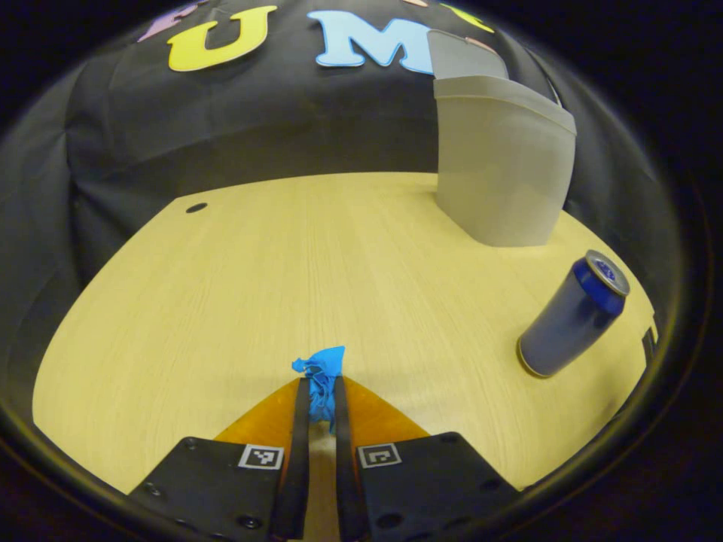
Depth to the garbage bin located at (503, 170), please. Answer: Approx. 10.5 inches
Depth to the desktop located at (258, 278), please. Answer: Approx. 10.4 inches
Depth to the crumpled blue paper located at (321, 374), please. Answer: Approx. 4.9 inches
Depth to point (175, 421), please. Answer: Approx. 4.4 inches
